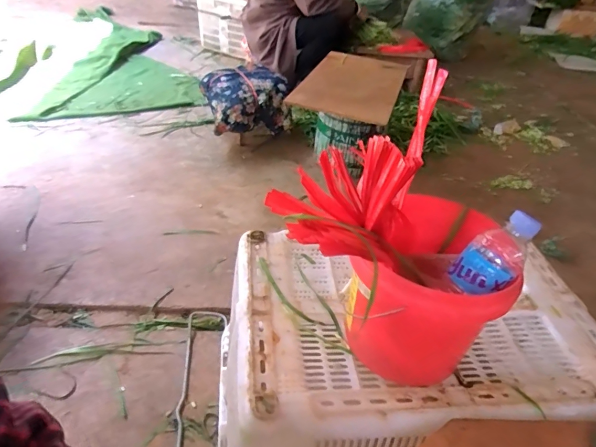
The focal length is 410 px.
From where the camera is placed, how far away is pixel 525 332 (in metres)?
0.662

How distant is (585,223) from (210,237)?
4.395 ft

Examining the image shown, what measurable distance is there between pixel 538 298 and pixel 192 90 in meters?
1.944

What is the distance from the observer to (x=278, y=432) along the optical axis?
51.8 centimetres

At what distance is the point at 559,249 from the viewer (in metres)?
1.363

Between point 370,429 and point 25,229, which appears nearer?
point 370,429

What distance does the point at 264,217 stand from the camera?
4.565 ft

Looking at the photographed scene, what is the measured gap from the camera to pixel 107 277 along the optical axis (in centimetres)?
111.5

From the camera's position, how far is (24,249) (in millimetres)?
1168

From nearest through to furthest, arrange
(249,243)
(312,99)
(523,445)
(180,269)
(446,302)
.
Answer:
(446,302), (523,445), (249,243), (180,269), (312,99)

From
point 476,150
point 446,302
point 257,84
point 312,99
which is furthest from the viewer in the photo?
point 476,150

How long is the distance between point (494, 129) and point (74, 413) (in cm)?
207.0

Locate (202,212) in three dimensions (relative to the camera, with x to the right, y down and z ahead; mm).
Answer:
(-327, -39, 1377)

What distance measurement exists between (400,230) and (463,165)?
1299mm

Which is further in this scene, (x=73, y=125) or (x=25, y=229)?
(x=73, y=125)

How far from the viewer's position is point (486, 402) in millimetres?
557

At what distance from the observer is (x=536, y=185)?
1.695 metres

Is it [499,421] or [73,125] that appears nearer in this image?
[499,421]

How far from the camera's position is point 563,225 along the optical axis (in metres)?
1.492

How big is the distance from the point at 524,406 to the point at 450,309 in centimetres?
23.4

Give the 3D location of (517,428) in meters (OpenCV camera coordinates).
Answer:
(0.276, 0.259, 0.527)

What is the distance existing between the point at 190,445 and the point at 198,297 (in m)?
0.384

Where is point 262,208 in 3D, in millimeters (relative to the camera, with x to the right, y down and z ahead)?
(-127, -52, 1415)
